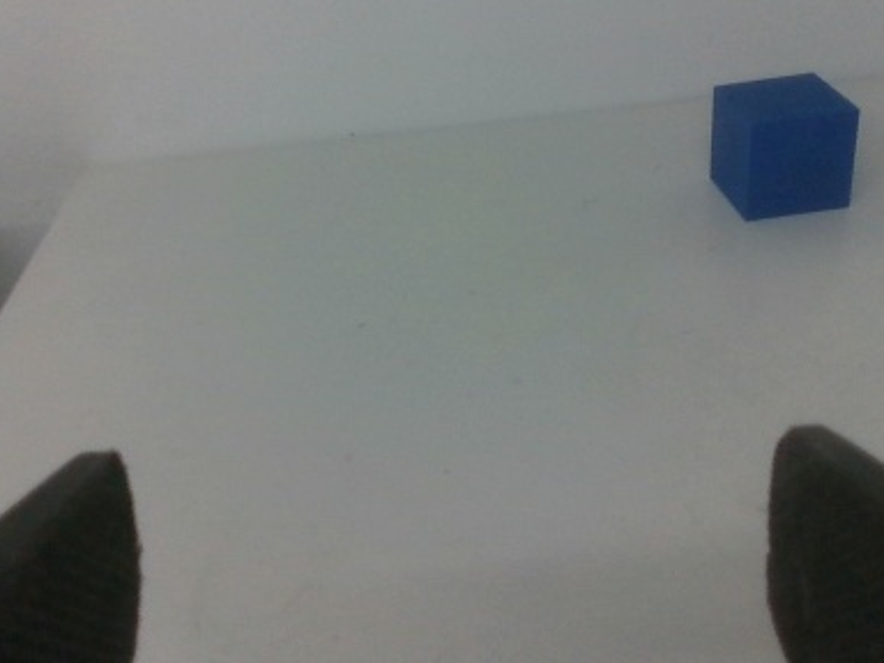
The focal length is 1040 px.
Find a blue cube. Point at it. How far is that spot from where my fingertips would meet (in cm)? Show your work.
Where the fingertips would meet: pixel (472, 504), depth ≈ 11.9 cm
Blue cube: pixel (783, 136), depth ≈ 48.6 cm
Ahead = object depth − fingertip depth = 48.6 − 11.9 = 36.7 cm
Right of the fingertips ≈ 15.6 cm
Down from the fingertips ≈ -8.3 cm
Distance = √(ahead² + right² + down²) = √(36.7² + 15.6² + (-8.3)²) = 40.7 cm
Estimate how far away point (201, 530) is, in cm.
36.7
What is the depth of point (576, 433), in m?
0.388
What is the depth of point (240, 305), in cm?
49.7
